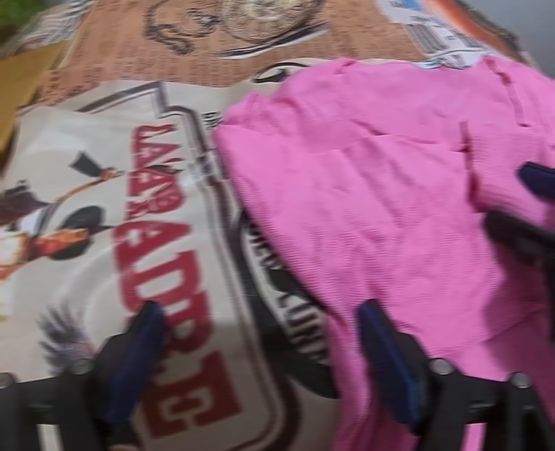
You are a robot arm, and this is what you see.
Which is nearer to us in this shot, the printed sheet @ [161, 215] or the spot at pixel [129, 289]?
The spot at pixel [129, 289]

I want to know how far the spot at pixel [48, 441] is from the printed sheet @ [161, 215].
0.123 meters

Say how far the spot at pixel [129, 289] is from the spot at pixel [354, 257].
0.093 meters

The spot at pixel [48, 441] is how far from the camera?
0.075 meters

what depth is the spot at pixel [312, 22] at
0.282 meters

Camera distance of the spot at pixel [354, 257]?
0.115 meters

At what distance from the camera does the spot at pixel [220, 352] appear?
0.101 meters

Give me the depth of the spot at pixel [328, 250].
0.116 meters

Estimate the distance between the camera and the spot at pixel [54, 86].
0.220 meters

